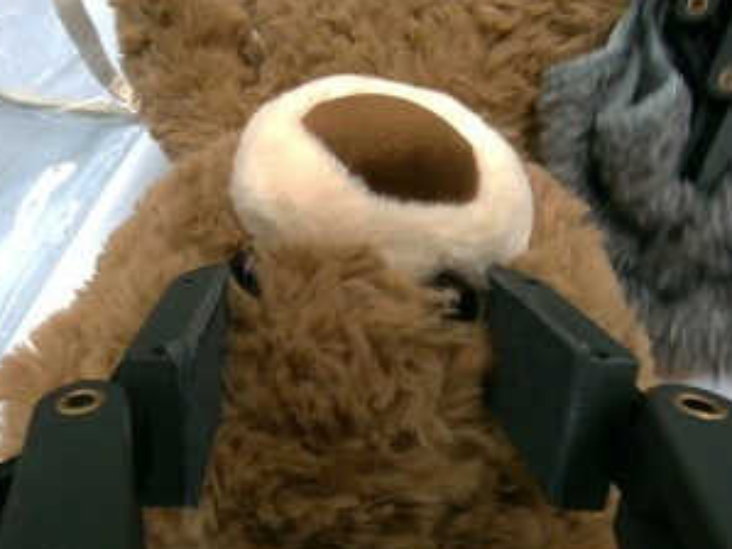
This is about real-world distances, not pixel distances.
Judging from the image, how far is point column 637, row 11 from point column 549, row 261? -> About 117 mm
In this picture, how far from the camera is point column 309, row 322? -> About 90 mm
Please report the distance between the lens and point column 282, row 307. -> About 89 mm
